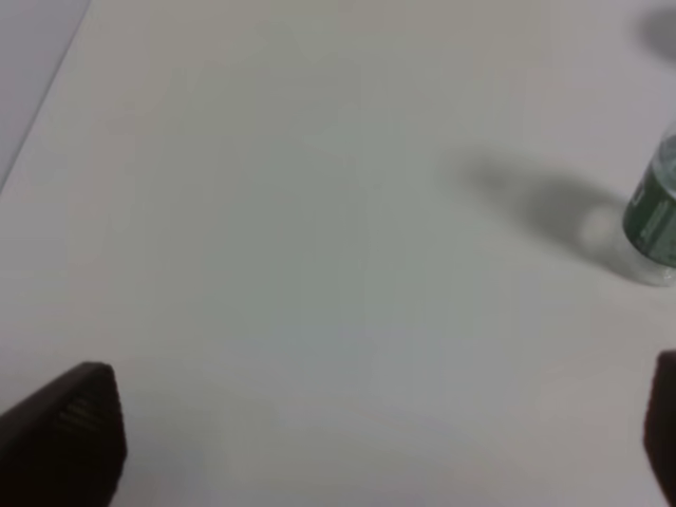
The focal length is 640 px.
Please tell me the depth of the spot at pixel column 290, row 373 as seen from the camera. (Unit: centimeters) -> 40.7 centimeters
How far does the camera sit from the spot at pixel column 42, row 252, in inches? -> 18.5 inches
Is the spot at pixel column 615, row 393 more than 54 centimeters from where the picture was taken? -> nope
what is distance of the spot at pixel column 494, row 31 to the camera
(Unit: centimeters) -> 57.2 centimeters
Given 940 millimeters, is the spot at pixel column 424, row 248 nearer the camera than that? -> yep
